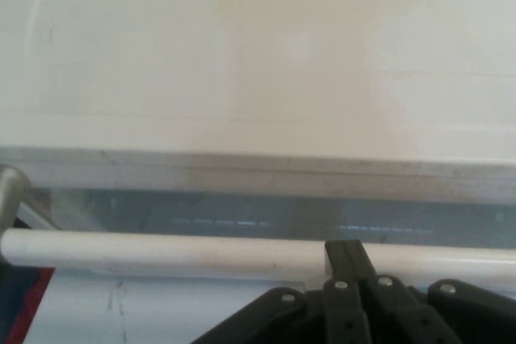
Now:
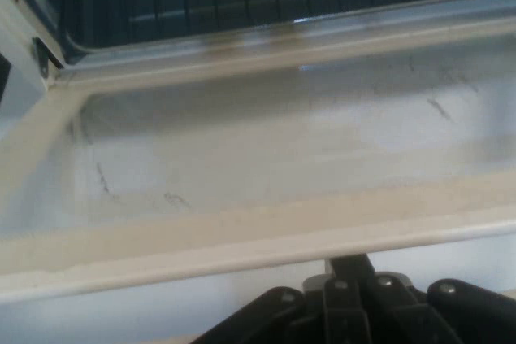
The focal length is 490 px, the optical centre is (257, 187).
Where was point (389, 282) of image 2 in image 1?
on the gripper
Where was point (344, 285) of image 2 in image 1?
on the gripper
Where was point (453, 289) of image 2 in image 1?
on the gripper
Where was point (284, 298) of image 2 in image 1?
on the gripper
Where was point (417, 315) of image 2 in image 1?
on the gripper
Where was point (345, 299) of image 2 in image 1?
on the gripper
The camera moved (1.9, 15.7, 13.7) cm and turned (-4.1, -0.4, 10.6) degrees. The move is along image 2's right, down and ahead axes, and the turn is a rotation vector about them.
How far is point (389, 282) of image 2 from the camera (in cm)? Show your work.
In image 1: it moves with the camera, so can't triangulate
Estimated depth ≈ 14.0 cm
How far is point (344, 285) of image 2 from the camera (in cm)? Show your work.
In image 1: it moves with the camera, so can't triangulate
Estimated depth ≈ 13.5 cm
